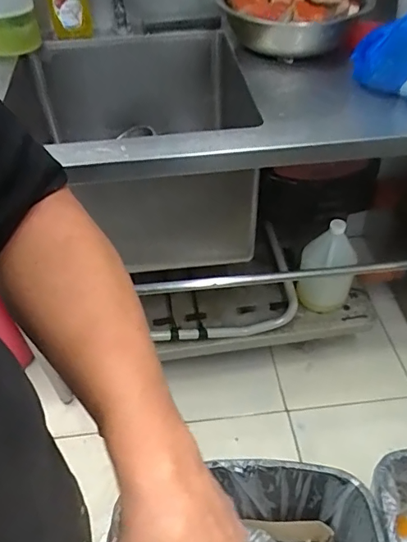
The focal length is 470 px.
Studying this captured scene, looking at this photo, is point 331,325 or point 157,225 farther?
point 331,325

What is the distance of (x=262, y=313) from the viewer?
1.349 metres

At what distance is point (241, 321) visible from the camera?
133.6 cm

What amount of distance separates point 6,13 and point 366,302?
1181 millimetres

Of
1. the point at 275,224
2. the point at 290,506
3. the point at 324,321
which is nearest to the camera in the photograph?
the point at 290,506

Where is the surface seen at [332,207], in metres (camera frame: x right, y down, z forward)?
(0.370, -0.179, 1.356)

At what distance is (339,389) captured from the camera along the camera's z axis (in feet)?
4.636

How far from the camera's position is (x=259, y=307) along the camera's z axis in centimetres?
135.9

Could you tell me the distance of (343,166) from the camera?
4.313ft

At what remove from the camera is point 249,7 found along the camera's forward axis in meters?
1.006

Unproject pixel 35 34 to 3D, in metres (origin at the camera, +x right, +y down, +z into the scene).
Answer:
(-0.398, -0.560, 1.163)

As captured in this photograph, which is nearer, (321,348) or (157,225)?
(157,225)

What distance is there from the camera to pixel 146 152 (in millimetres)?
829

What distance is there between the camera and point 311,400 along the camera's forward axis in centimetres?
141.2

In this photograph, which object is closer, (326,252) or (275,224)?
(326,252)

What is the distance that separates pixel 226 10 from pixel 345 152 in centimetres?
48.3

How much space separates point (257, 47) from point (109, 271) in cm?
91.3

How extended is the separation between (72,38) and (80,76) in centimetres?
27.3

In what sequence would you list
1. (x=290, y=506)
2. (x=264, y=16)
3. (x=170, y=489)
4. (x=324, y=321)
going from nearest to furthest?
(x=170, y=489)
(x=290, y=506)
(x=264, y=16)
(x=324, y=321)

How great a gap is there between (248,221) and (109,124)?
676 mm

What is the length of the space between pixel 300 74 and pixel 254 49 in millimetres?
147

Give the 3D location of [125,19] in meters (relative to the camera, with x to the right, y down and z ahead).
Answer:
(-0.199, -0.637, 1.246)

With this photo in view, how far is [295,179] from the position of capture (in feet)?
4.300
